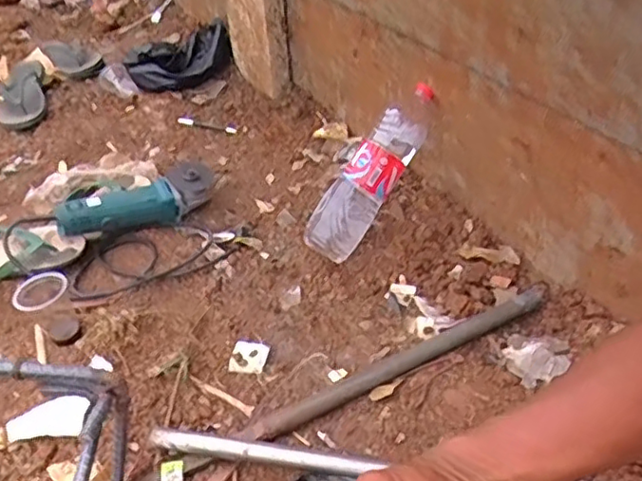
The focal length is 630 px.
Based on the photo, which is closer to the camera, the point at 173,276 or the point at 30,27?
the point at 173,276

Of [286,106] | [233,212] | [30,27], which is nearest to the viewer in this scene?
[233,212]

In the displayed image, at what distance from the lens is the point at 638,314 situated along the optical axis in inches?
32.73

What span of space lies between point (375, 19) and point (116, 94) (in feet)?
2.396

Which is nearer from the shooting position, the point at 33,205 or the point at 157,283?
the point at 157,283

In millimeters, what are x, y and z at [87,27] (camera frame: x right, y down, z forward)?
(-670, -611, 1850)

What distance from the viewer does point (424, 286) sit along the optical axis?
95.5cm

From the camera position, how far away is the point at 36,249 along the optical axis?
1039 mm

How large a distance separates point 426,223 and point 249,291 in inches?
12.56

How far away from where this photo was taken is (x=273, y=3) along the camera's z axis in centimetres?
133.7

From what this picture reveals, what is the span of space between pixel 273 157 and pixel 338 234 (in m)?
0.333

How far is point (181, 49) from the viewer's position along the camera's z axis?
1667 mm

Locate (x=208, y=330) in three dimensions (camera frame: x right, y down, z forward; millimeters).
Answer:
(-164, 132, 923)

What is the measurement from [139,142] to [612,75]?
3.134 ft

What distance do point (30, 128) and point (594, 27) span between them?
1.214 meters

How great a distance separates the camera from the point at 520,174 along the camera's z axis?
0.927 meters

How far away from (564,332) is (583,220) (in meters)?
0.155

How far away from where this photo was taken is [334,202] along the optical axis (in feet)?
3.372

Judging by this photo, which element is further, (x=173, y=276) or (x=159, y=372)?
(x=173, y=276)

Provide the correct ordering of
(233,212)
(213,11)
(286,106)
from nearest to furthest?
(233,212), (286,106), (213,11)

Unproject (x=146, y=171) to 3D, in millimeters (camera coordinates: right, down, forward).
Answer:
(-330, -131, 1210)

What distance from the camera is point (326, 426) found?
0.769m

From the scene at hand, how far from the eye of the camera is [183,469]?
0.732 meters
